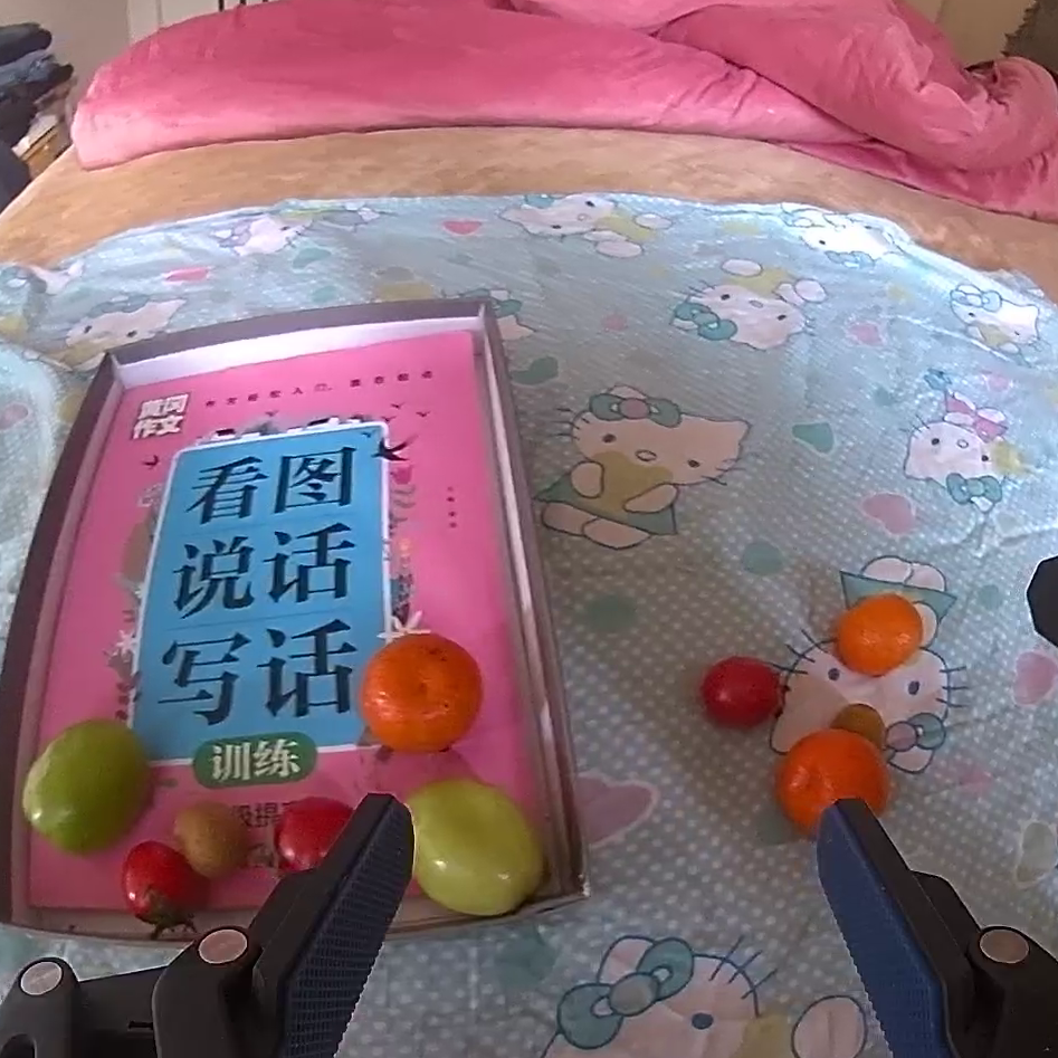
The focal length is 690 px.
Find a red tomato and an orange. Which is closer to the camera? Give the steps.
Red tomato: pixel (737, 689), depth ≈ 26.4 cm
Orange: pixel (421, 685), depth ≈ 21.8 cm
Compare the depths: 21.8 < 26.4
Closer to the camera: orange
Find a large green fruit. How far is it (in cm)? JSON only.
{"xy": [86, 790], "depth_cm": 17.7}
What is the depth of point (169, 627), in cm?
24.3
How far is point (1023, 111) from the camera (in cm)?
55.7
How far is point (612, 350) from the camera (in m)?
0.38
